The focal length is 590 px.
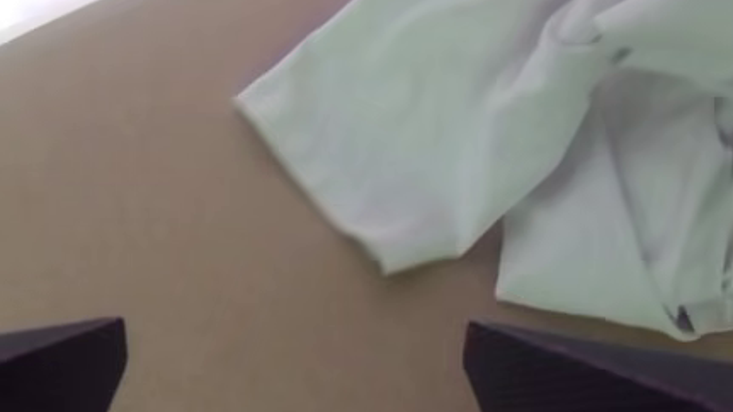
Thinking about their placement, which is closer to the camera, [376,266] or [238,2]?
[376,266]

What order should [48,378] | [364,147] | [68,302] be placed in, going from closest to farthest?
[48,378], [68,302], [364,147]

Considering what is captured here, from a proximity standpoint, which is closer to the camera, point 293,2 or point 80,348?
point 80,348

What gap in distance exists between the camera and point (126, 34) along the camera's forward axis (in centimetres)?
42.2

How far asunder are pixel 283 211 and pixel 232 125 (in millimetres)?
76

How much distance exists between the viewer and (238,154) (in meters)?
0.393

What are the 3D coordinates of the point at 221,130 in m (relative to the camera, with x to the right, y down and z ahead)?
(-0.100, -0.053, 0.399)

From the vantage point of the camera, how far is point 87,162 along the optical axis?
371 mm

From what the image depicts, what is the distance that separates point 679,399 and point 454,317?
0.321m

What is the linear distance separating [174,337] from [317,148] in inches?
6.28

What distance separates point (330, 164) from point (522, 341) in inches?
12.42

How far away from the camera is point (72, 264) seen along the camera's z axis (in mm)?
340

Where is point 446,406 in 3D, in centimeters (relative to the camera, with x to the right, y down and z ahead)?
(5.1, 12.3, 34.7)

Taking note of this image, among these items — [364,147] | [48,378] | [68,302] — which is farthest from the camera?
[364,147]

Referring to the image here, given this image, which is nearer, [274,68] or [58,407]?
[58,407]

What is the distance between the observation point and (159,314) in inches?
13.31

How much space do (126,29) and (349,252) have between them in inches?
9.87

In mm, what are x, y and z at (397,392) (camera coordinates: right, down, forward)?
(20, 113, 345)

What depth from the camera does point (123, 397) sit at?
313 mm

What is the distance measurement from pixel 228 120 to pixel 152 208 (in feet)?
0.279

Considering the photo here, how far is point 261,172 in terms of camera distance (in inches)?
15.35

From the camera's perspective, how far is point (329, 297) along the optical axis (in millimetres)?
363

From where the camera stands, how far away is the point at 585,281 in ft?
1.128
